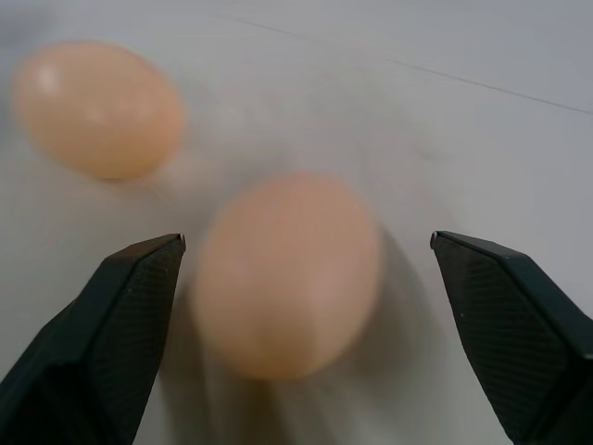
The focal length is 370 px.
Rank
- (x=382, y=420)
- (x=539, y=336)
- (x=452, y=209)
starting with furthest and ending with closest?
(x=452, y=209) > (x=382, y=420) > (x=539, y=336)

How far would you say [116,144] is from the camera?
0.363 feet

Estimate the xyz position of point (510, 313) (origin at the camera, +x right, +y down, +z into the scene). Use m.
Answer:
(0.041, 0.017, 0.068)

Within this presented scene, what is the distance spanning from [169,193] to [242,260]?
55mm

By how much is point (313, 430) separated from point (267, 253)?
0.140ft

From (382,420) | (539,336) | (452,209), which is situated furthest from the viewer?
(452,209)

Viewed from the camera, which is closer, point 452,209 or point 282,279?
point 282,279

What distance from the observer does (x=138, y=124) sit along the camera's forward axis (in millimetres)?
111

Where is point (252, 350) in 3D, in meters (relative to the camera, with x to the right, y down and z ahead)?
(-0.009, 0.029, 0.082)

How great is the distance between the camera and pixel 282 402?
0.09m

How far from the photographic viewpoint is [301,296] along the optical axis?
82mm

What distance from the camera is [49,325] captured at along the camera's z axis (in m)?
0.06

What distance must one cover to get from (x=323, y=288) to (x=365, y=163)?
0.07 metres

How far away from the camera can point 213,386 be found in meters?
0.09

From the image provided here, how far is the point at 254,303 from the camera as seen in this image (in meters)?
0.08

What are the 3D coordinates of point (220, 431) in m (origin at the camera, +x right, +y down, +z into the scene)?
(-0.016, 0.049, 0.084)

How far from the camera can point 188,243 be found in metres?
0.11

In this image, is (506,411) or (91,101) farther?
(91,101)

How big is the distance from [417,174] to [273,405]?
0.10m

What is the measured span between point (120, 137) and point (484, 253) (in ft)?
0.34

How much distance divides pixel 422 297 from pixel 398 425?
0.03 m

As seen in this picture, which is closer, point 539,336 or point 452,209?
point 539,336

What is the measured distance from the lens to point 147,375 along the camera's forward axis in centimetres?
7.4
